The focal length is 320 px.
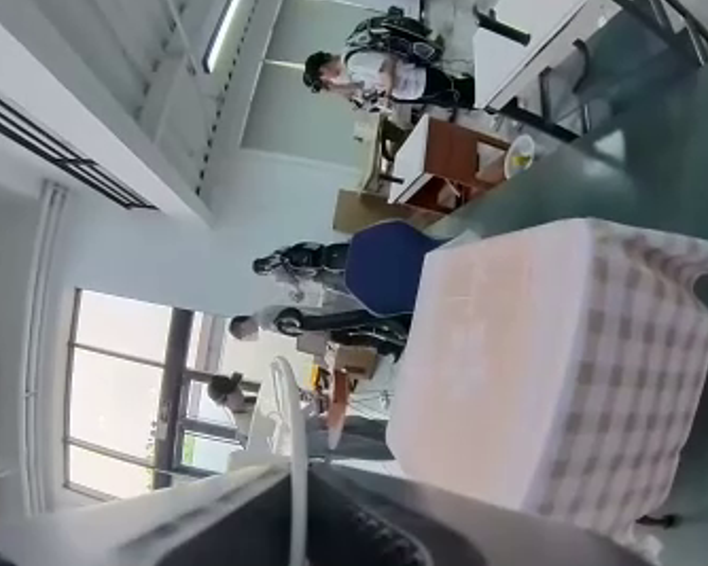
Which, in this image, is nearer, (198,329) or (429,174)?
(429,174)

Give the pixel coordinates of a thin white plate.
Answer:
(295, 456)

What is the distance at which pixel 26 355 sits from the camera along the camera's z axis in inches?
112.23

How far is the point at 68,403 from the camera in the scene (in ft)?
11.47

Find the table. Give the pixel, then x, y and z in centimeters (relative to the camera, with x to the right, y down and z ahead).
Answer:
(562,363), at (29.1, 10.6, 40.5)

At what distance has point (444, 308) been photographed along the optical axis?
0.80 m

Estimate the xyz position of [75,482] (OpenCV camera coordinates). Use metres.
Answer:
(-4.337, 3.158, 3.374)

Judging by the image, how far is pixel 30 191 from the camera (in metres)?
2.79

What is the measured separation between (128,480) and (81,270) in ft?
10.62

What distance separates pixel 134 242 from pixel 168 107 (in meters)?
2.28

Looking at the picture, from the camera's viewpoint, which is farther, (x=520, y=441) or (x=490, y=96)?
(x=490, y=96)

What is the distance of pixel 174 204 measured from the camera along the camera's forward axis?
293.1cm

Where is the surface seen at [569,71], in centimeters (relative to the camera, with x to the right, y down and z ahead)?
(88.0, -84.7, 107.3)

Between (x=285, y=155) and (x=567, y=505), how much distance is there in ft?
14.71

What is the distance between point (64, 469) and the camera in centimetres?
330.2

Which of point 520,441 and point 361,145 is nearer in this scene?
point 520,441

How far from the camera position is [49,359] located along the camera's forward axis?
3.19 m

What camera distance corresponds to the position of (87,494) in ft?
10.81

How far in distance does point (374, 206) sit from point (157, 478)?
16.256ft
